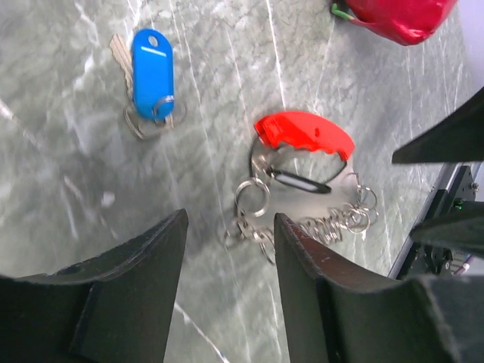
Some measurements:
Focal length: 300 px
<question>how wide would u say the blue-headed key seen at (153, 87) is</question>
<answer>Approximately 2.2cm.</answer>
